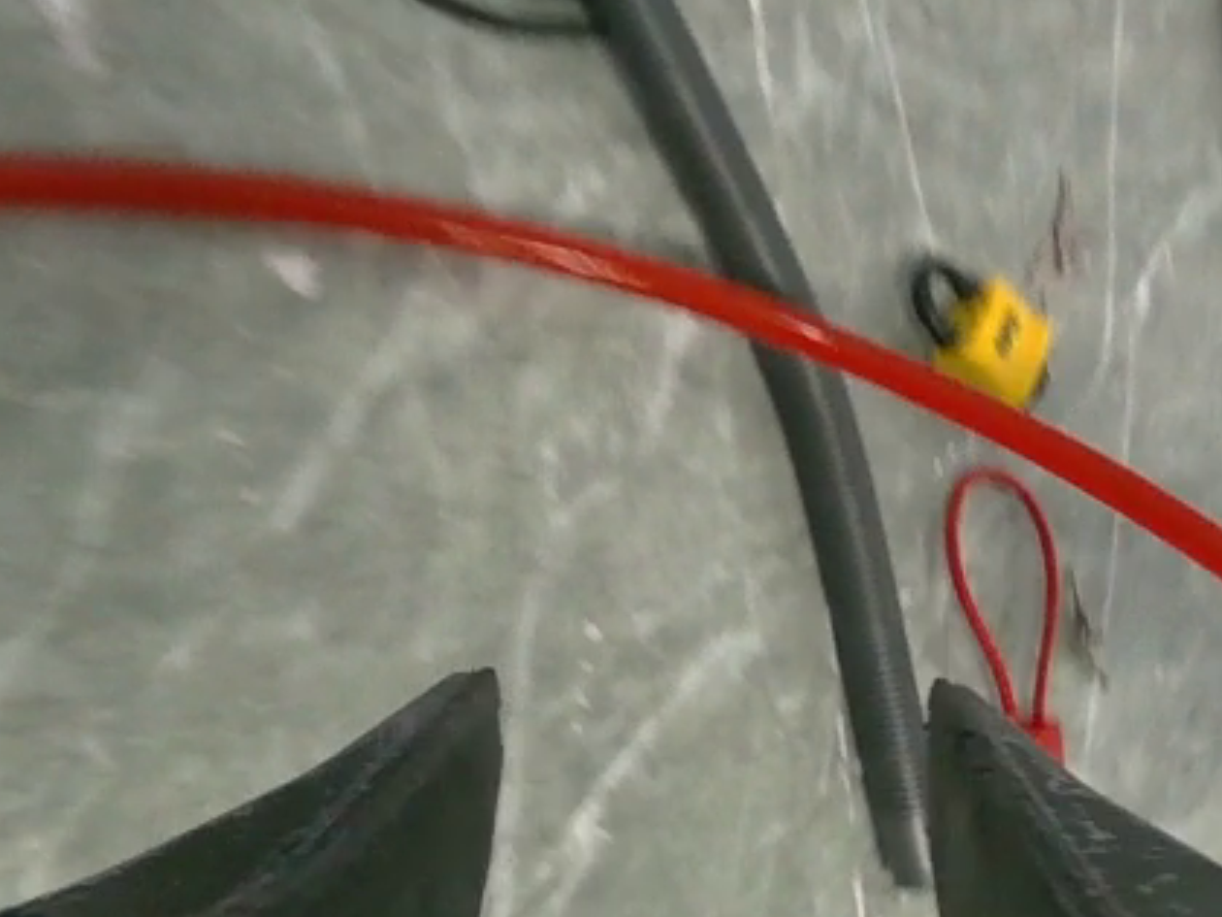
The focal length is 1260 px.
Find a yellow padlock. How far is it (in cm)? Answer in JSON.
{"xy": [987, 330], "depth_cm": 48.5}
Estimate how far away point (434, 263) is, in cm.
36.4
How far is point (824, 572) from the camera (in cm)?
45.2
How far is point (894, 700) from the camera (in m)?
0.455
